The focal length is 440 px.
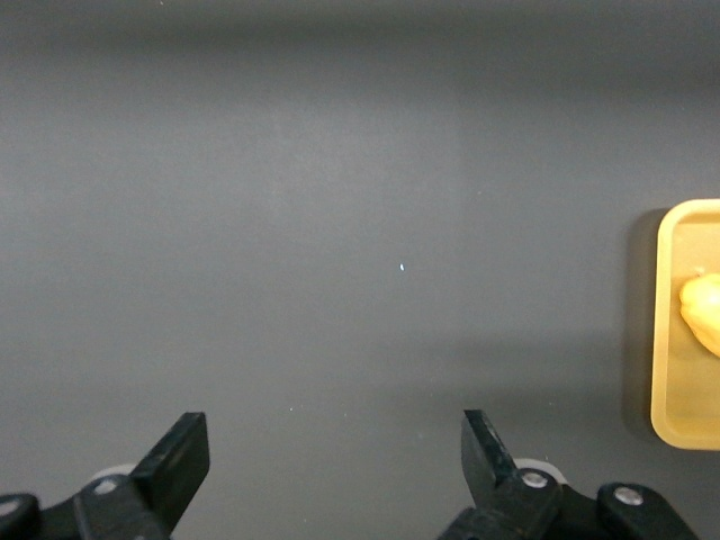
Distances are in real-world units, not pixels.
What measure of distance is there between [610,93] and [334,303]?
1.247 ft

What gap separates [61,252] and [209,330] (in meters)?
0.215

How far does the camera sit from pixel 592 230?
0.479 meters

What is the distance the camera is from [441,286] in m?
0.500

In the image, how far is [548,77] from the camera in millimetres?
471

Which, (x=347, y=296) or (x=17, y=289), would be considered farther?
(x=17, y=289)

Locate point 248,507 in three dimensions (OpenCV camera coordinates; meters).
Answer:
(-0.145, 0.294, 0.545)

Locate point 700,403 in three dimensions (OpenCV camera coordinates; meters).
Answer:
(0.372, 0.142, 0.478)

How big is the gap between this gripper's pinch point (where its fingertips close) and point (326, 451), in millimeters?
397

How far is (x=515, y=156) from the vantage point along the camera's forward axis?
481 mm

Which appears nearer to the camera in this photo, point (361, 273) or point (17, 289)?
point (361, 273)

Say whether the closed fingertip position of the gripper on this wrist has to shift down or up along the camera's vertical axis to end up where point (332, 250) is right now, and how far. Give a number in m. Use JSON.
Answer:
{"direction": "up", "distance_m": 0.091}

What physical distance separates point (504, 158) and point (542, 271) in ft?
0.439

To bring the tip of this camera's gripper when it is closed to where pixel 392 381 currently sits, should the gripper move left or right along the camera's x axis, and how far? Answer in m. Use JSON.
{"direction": "right", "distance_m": 0.044}

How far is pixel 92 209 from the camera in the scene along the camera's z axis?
0.535m

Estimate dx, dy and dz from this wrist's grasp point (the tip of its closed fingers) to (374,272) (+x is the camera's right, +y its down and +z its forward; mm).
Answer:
(23, -65, 342)

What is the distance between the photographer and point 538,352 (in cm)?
49.5

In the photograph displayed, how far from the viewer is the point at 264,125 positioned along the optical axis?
0.506 metres

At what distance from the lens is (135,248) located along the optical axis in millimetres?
534

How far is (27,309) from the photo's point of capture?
55.5 centimetres

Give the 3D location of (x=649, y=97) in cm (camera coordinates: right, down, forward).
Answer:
(30.6, -19.0, 46.2)

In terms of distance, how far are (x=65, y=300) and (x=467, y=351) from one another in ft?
1.649

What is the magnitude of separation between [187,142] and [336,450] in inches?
16.21

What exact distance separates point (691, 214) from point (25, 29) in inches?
31.05
